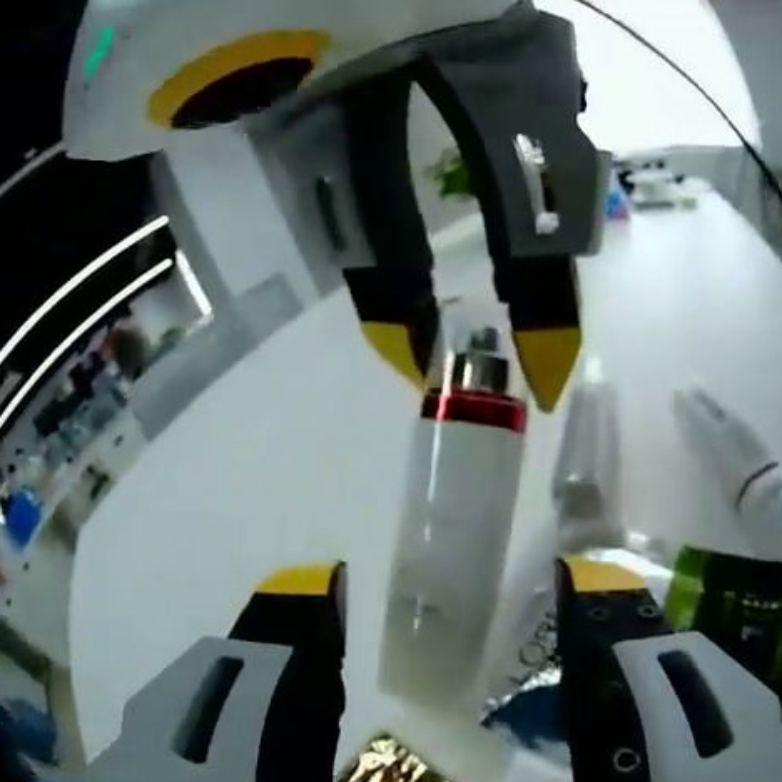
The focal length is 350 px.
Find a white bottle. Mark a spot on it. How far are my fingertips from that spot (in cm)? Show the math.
Where the fingertips would meet: at (431, 547), depth ≈ 12.4 cm
White bottle: at (465, 460), depth ≈ 11.6 cm
Ahead = object depth - fingertip depth = 11.6 - 12.4 = -0.8 cm
Right of the fingertips ≈ 1.2 cm
Down from the fingertips ≈ -3.4 cm
Distance = sqrt(ahead^2 + right^2 + down^2) = sqrt((-0.8)^2 + 1.2^2 + (-3.4)^2) = 3.7 cm
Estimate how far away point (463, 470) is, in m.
0.115
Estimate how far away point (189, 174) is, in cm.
155.8
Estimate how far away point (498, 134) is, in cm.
6.1
